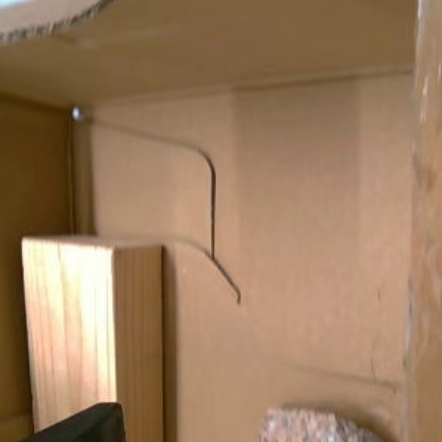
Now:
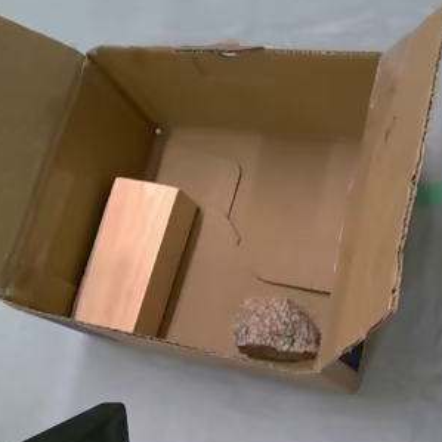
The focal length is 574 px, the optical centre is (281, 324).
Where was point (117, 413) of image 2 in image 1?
on the gripper
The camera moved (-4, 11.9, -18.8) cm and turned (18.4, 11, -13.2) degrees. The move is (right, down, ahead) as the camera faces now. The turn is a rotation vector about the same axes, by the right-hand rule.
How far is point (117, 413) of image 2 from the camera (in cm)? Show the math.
Match in image 1: it moves with the camera, so can't triangulate
Depth by eye: about 10.2 cm
